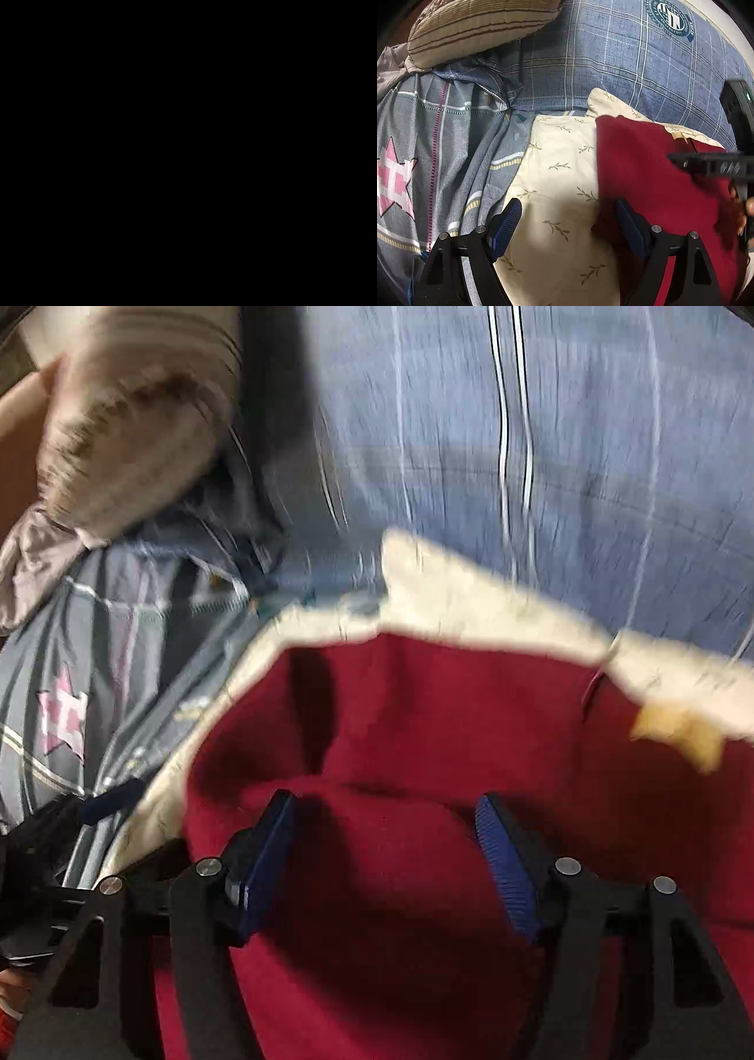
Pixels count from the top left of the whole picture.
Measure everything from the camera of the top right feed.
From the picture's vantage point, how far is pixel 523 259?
9.9cm

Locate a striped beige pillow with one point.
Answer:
(476, 26)

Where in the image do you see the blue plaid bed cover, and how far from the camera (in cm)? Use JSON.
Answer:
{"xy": [613, 59], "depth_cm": 22.3}

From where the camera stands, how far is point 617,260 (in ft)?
0.318

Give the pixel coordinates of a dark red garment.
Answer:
[648,170]

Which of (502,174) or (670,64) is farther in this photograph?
(670,64)

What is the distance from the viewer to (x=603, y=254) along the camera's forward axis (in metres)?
0.102

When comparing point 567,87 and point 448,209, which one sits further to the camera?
point 567,87

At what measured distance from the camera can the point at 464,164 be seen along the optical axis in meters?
0.158

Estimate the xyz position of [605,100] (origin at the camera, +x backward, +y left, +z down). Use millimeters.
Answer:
(-251, -72, -113)

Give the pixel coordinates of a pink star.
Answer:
[393,178]

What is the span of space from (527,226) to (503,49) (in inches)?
12.23

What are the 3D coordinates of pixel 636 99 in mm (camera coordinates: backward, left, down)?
(-258, -142, -126)

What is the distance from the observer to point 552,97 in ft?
0.944

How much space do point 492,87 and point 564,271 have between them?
11.51 inches

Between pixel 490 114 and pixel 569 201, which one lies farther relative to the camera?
pixel 490 114

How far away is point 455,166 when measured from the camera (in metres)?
0.149

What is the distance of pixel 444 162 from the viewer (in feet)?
0.462

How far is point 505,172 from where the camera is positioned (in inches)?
6.43

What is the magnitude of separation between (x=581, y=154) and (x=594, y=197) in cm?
6.4

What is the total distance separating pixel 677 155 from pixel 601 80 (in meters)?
0.199
